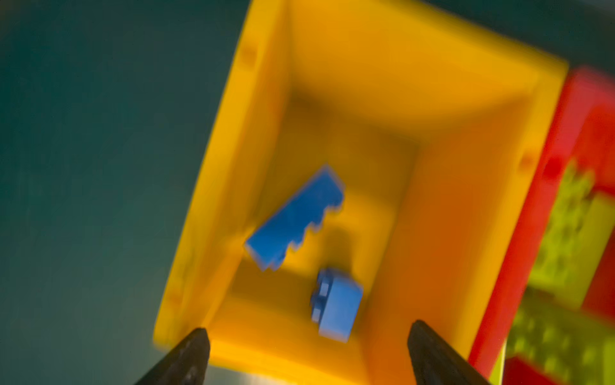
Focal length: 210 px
The gripper is lined up with the yellow bin at (366, 66) once it moves 1.2in to the right and 3.8in up.
The axial distance from the jaws to the yellow bin at (366, 66) is 2.2in.
